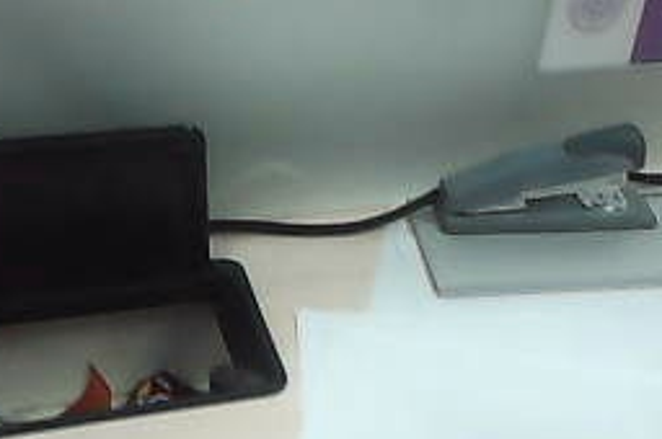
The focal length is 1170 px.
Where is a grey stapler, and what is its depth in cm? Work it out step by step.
Location: (567, 187)
Edges: (444, 185), (627, 177)
Size in pixels = √((627 − 444)² + (185 − 177)²) = 183 px
Physical size ≈ 11.1 cm
Depth = focal length × physical size ÷ size in pixels = 1170 × 11.1 ÷ 183 = 71.0 cm
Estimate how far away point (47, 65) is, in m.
0.601
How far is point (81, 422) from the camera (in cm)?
55.8
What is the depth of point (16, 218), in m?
0.596
